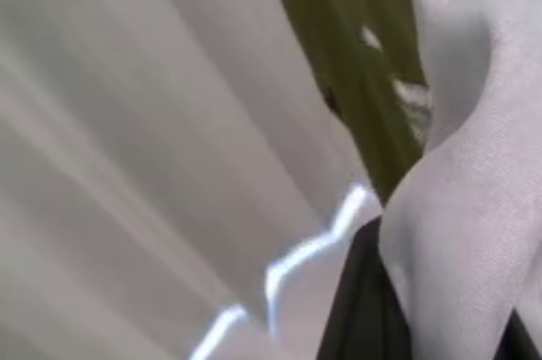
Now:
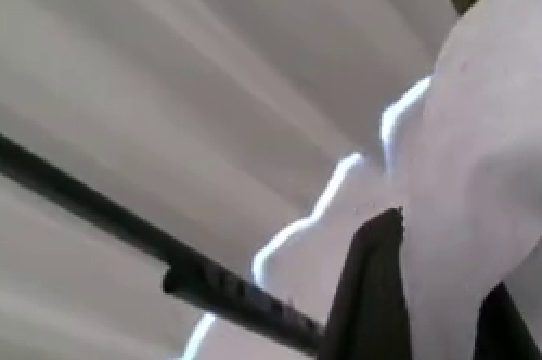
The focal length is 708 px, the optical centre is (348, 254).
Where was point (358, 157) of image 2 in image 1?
[241, 311]
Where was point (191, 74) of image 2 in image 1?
[84, 222]
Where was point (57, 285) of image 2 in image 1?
out of view
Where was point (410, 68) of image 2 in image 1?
[299, 228]
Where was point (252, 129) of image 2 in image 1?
[139, 277]
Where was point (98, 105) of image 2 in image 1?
out of view
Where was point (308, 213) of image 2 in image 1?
out of view
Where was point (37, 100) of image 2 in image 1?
out of view
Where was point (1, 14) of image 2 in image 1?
out of view
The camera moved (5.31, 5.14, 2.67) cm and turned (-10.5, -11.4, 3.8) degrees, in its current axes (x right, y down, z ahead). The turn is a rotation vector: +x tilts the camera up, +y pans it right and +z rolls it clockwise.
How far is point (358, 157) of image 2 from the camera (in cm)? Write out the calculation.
Match in image 1: (241, 311)
Lens distortion: small
Without the rotation = (241, 311) rotated by (10.5, 11.4, -3.8) degrees = (383, 183)
Shift in y = 183 − 157 = 26 px
Pixels from centre = 183 − 254 = -71 px
Depth = (focal length × move down − pixels from centre × move ahead) ÷ shift = (708 × 5.14 − (-71) × 2.67) ÷ 26 = (3639.12 − (-189.57)) ÷ 26 = 3828.69 ÷ 26 = 147.3 cm
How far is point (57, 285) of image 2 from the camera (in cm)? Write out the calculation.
Match in image 1: out of view, so can't triangulate
Estimated depth ≈ 127.9 cm
